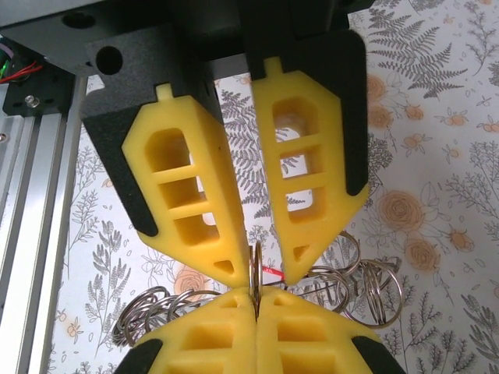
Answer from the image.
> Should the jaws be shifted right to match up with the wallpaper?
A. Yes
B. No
A
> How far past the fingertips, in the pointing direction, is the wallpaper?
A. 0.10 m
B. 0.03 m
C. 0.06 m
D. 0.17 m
D
